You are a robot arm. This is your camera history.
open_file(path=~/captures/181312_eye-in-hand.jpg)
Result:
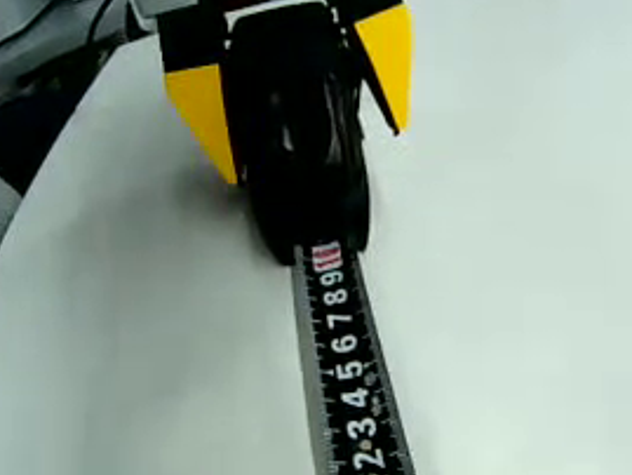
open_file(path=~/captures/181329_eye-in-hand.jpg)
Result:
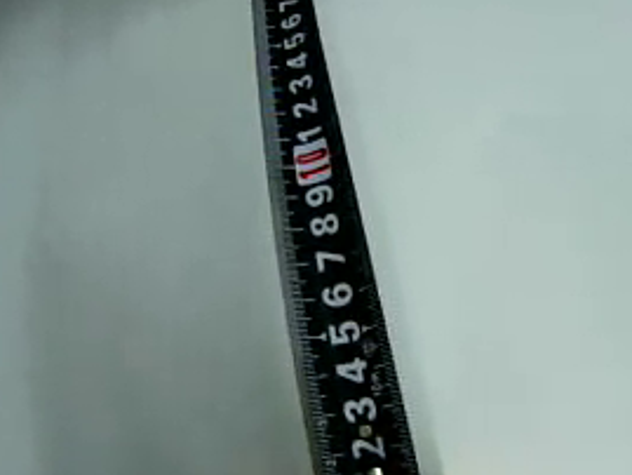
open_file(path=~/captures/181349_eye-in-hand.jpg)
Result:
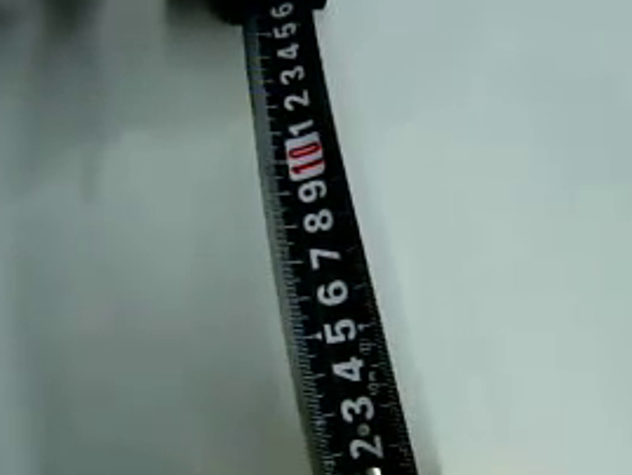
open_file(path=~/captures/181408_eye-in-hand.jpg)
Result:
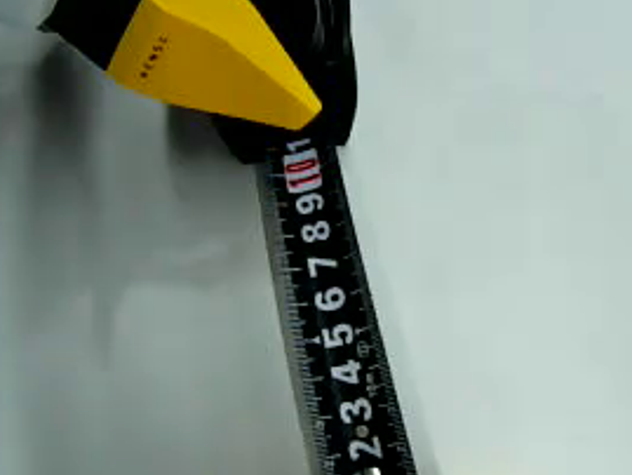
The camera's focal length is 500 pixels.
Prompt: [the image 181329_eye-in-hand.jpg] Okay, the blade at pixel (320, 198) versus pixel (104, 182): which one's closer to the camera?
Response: blade at pixel (320, 198)

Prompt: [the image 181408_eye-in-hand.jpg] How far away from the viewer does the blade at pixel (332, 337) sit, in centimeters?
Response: 12.4

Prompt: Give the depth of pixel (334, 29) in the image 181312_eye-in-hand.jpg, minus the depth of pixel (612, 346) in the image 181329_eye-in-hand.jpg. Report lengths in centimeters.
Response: 5.3

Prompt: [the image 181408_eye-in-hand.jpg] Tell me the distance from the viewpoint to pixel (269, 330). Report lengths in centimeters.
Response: 14.5

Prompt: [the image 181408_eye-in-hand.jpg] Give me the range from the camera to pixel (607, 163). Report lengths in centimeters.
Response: 14.9

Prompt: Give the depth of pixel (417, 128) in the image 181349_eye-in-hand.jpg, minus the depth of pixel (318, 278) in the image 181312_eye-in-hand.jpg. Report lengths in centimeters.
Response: -2.8

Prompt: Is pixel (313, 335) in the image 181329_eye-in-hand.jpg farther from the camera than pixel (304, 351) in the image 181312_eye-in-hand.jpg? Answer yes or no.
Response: no

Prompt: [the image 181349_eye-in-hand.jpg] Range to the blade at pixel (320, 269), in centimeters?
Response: 12.9

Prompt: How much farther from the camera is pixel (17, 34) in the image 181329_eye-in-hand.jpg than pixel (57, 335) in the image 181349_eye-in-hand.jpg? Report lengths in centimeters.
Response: 5.7

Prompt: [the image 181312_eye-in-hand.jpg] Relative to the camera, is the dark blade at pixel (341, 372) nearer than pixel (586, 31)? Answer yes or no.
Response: yes

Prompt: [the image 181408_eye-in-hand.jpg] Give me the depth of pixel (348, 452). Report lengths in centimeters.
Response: 11.2

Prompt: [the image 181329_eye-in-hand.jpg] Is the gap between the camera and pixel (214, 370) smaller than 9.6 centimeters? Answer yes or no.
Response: no

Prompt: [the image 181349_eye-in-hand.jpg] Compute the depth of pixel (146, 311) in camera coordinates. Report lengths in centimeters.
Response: 14.8

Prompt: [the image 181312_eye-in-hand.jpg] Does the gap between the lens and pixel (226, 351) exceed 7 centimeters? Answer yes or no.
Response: yes

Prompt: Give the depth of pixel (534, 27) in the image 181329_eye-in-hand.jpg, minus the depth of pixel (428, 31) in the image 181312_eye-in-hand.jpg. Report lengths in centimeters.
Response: -17.8

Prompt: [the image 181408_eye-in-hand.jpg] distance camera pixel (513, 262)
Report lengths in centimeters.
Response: 14.2

